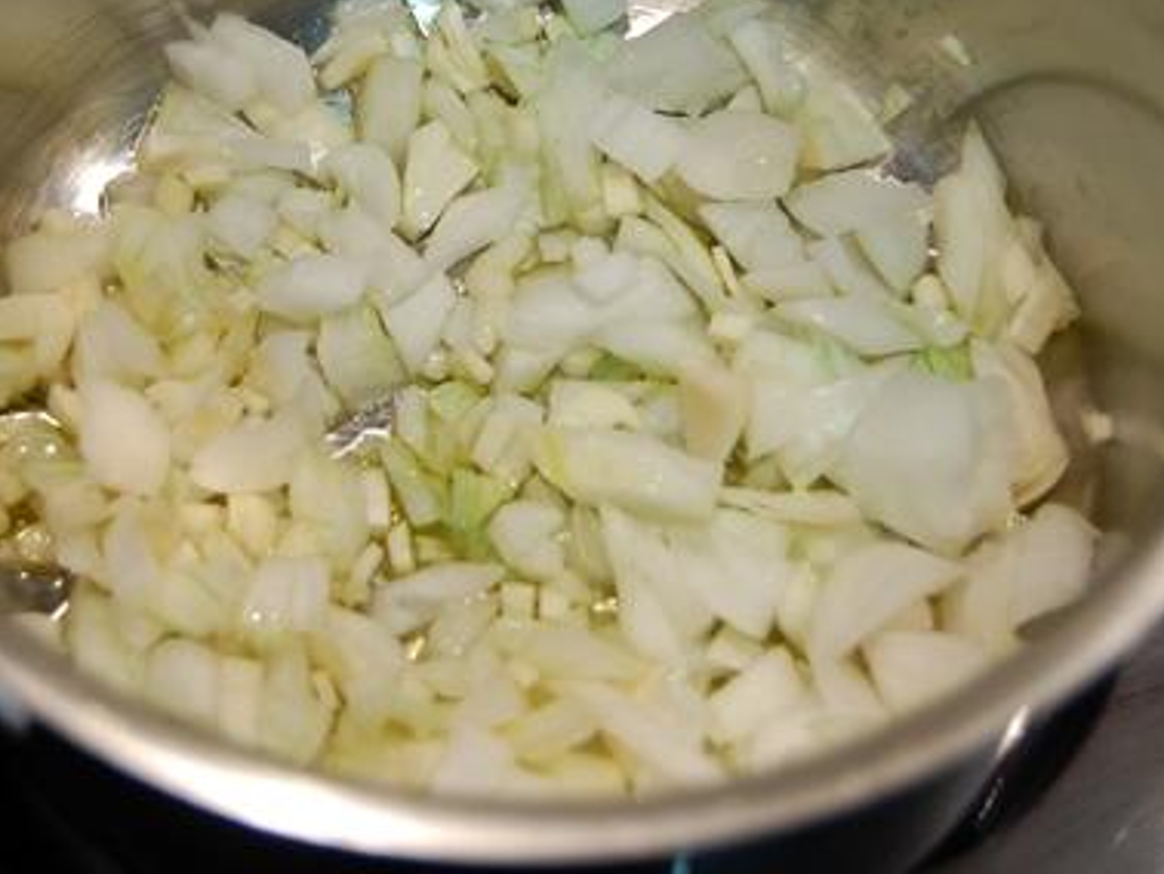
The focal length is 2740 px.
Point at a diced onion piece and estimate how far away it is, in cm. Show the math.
Position in the image: (925, 463)
Edge pixels: (879, 389), (968, 540)
Size in pixels = √((968 − 879)² + (540 − 389)²) = 175 px
Physical size ≈ 2.4 cm
Distance from the camera = focal length × physical size ÷ size in pixels = 2740 × 2.4 ÷ 175 = 37.6 cm
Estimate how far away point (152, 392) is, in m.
0.39
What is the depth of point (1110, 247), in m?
0.40
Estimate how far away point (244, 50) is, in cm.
42.2
